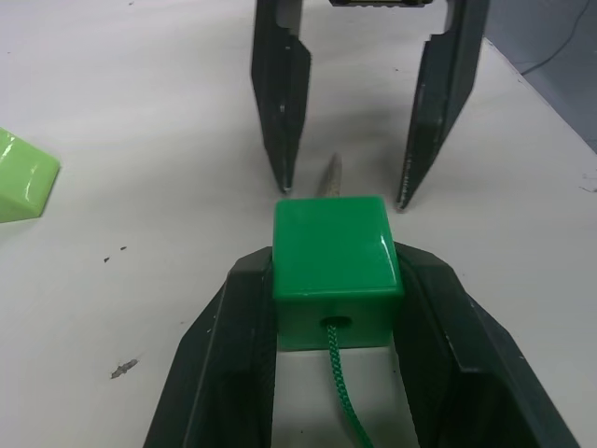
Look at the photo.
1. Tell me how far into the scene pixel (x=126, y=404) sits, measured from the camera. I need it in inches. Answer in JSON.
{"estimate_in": 3.7}
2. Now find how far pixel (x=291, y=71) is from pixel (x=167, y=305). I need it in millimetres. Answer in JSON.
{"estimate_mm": 81}
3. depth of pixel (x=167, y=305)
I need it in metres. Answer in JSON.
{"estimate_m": 0.109}
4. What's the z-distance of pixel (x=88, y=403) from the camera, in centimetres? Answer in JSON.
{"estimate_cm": 9.4}
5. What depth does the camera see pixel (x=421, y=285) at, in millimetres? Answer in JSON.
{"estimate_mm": 72}
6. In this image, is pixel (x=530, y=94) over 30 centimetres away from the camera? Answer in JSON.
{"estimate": false}
